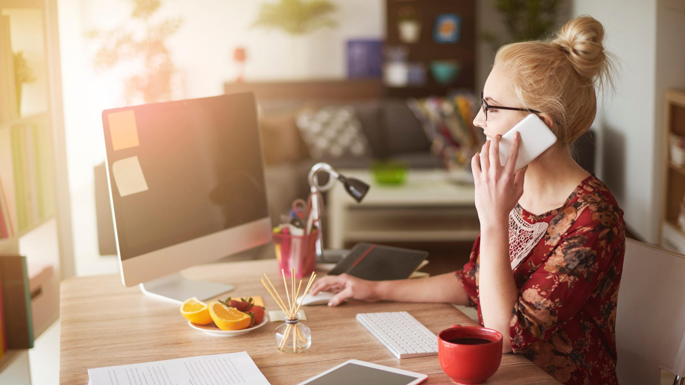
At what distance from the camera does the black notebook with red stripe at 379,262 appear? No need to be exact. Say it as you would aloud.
Eight feet.
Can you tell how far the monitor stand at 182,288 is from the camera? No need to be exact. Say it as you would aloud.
Eight feet.
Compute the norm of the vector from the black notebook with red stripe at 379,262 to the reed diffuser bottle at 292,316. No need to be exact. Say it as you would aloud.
Two feet.
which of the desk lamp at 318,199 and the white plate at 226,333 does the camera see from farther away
The desk lamp.
